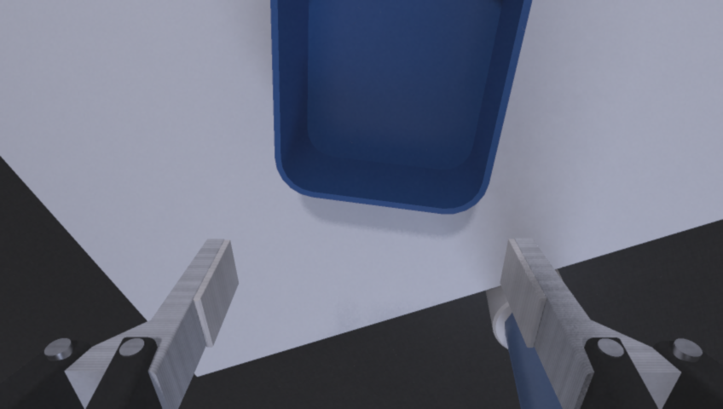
Question: Depth of pixel (592,44) from the viewer?
a. 19.3 cm
b. 34.1 cm
c. 11.0 cm
Answer: b. 34.1 cm

Question: Next, the distance between pixel (393,83) and the bin at pixel (393,97).
Answer: 1.3 cm

Question: Checking: how far is the bin at pixel (393,97) from my camera right now?
a. 9.5 cm
b. 19.0 cm
c. 38.0 cm
d. 75.9 cm
Answer: c. 38.0 cm

Question: From where this photo was taken, how far away is pixel (82,317)?
a. 630.7 cm
b. 332.2 cm
c. 175.0 cm
d. 1197.5 cm
Answer: c. 175.0 cm

